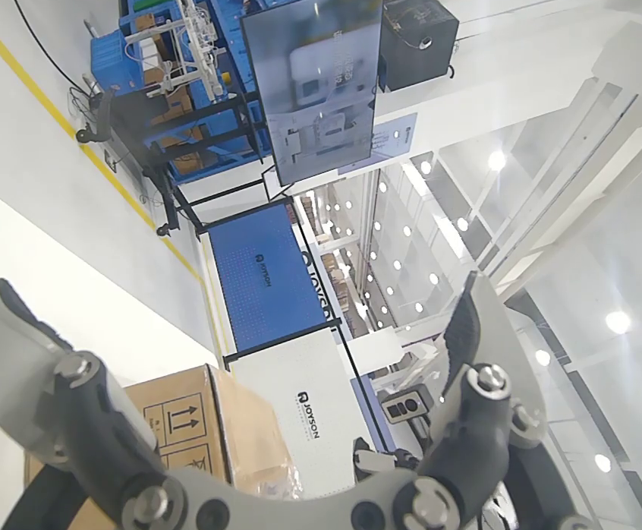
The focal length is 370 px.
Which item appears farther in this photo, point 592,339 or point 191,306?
point 592,339

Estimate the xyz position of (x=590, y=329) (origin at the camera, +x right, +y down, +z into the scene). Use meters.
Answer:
(3.678, 0.886, 5.100)

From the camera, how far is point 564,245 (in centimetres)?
514.3

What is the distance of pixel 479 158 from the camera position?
5174 millimetres

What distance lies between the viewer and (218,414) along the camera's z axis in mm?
274

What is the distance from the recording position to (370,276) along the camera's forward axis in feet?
21.191

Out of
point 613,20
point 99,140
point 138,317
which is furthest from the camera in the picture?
point 613,20

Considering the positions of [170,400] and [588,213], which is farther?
[588,213]

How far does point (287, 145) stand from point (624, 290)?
4.641 metres

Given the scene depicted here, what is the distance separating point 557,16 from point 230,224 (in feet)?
12.659

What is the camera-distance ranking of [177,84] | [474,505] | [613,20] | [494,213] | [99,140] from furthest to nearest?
[494,213] → [613,20] → [177,84] → [99,140] → [474,505]

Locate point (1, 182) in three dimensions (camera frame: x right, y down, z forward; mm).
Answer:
(-1162, -301, 1199)

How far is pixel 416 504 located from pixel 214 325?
364.9 centimetres

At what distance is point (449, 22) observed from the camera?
3081mm

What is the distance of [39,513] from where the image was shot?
0.219 feet

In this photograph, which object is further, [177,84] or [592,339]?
[592,339]

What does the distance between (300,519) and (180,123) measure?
2.718 metres

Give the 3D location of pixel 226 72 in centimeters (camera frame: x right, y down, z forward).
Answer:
(-82.0, -167.8, 307.2)

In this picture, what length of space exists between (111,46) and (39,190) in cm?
180.6

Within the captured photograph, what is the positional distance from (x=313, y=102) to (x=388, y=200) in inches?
161.93

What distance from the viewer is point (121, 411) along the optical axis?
69 millimetres

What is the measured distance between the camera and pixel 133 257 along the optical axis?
84.94 inches

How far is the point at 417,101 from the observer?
3385 millimetres
